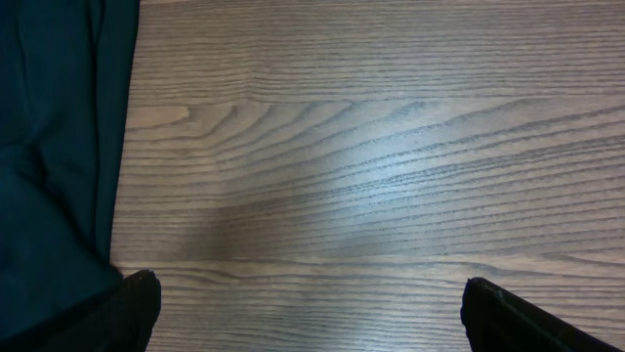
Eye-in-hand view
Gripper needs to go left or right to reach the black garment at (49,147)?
left
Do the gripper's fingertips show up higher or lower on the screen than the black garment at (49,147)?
lower
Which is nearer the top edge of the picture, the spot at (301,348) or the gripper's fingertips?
the gripper's fingertips
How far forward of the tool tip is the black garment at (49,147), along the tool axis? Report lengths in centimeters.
15.4 cm
